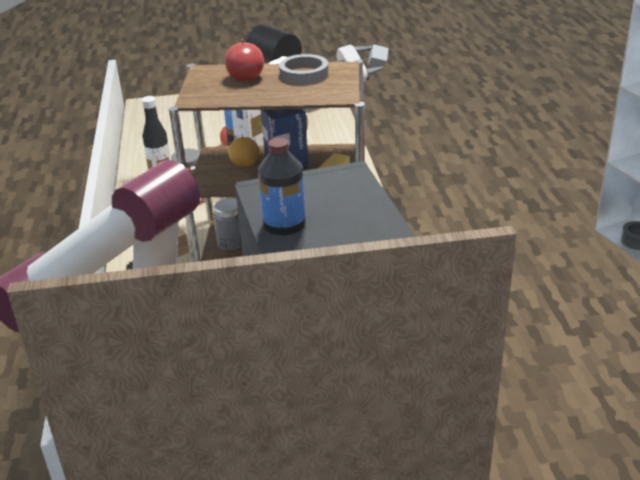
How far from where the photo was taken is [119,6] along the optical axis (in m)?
5.227

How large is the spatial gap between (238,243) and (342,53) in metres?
0.864

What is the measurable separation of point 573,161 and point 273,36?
169.3cm

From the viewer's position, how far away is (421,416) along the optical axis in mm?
1303

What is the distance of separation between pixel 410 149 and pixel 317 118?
119.5 cm

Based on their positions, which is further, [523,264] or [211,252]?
[523,264]

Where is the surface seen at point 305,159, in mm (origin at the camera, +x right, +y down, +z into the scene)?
(-30, -166, 1717)

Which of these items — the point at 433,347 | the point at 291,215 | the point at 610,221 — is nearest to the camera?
the point at 433,347

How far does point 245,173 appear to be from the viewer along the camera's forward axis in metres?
1.725

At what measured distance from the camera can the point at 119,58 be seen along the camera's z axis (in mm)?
4494

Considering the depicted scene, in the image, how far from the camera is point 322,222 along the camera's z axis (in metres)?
1.362

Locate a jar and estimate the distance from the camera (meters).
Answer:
[227, 225], 1.780 meters

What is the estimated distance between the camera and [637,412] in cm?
222.5

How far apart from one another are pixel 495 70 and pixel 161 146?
256.4 centimetres

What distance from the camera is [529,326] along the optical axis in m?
2.533

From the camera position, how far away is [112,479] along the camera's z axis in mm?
1282

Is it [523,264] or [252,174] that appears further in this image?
[523,264]

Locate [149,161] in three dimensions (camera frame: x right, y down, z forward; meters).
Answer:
(-0.416, -0.191, 2.035)
